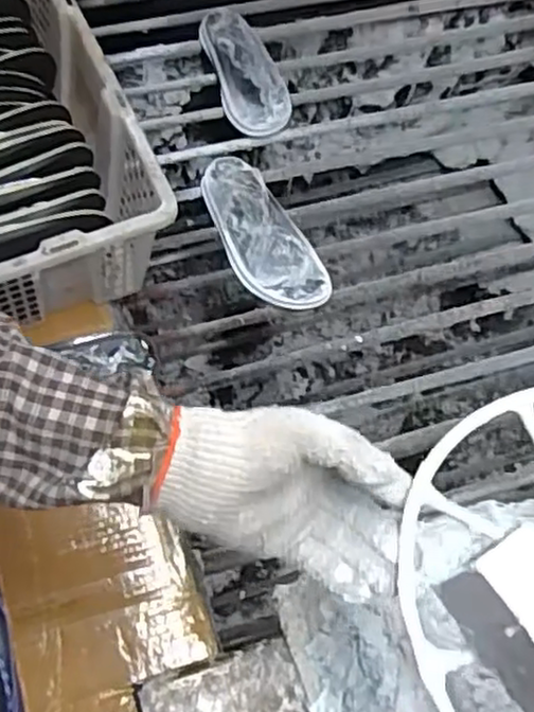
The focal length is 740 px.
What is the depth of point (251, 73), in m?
1.052
